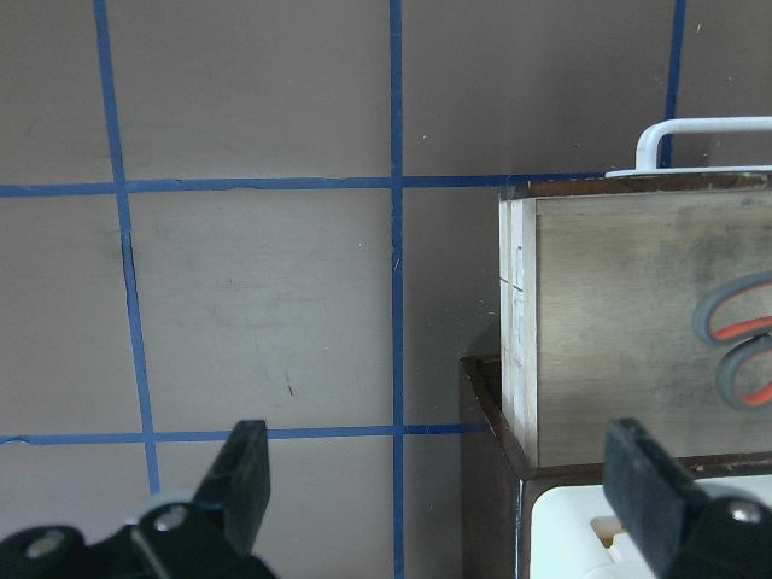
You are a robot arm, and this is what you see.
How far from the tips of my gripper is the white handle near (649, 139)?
10.6 in
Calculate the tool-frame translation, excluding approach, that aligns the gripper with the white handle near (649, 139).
right: 5.5 in, up: 3.5 in
